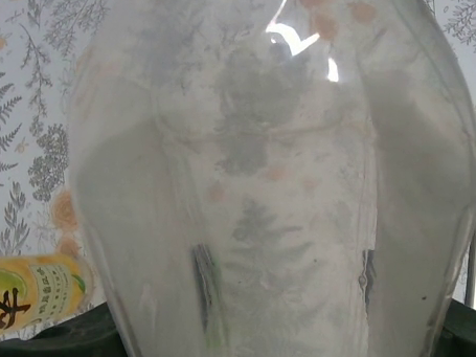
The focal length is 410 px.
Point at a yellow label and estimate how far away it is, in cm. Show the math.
Pixel: (2, 295)
Opposite edges: (19, 257), (22, 326)
Size in the image = √((22 - 19)² + (326 - 257)²) = 69 px
Actual size ≈ 5.5 cm
Distance = focal length · actual size / size in the image = 410 · 5.5 / 69 = 32.7 cm
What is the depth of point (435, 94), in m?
0.33
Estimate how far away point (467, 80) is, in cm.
33.3
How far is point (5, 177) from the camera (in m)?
0.43
